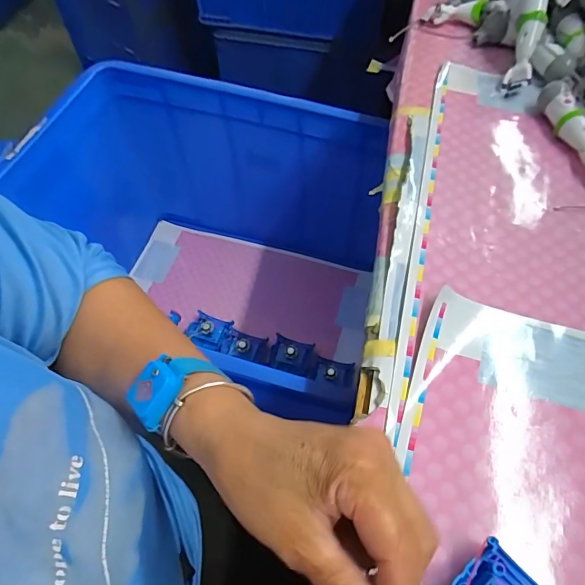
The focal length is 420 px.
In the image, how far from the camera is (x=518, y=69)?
21.25 inches

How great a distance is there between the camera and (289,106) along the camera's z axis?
2.411 feet

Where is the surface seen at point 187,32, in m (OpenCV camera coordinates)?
(-0.321, -0.802, 1.485)

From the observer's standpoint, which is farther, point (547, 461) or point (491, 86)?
point (491, 86)

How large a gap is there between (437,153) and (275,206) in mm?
482

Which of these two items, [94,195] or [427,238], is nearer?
[427,238]

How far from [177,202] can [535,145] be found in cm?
74.1

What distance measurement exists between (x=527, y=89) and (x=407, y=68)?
6.29 inches

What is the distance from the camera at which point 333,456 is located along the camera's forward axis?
18.1 centimetres

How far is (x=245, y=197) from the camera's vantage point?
93.7 cm

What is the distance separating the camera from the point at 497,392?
323 millimetres

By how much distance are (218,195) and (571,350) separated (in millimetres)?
775

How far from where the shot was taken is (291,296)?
942 millimetres

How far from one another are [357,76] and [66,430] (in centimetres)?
134.2

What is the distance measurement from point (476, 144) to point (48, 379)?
48.4 cm

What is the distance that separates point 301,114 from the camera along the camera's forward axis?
735 millimetres

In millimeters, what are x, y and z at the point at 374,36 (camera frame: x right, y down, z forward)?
(225, -659, 1187)

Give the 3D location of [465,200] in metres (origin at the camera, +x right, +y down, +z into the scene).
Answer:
(0.185, -0.094, 0.446)

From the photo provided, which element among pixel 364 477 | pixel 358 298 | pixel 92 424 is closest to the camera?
pixel 364 477

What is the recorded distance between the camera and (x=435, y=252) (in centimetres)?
40.9

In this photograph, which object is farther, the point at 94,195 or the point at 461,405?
the point at 94,195

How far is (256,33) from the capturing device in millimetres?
1408

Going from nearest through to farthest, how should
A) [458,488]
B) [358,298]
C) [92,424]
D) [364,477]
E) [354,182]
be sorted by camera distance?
[364,477]
[92,424]
[458,488]
[354,182]
[358,298]
